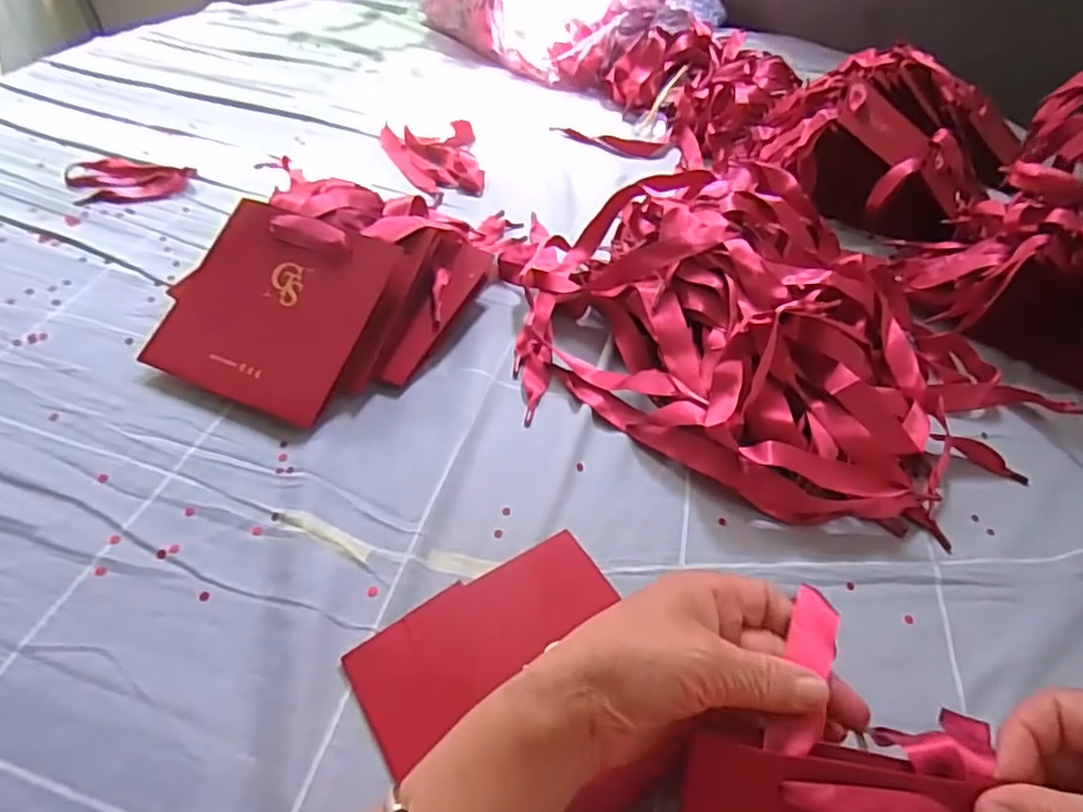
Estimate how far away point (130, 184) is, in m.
0.596
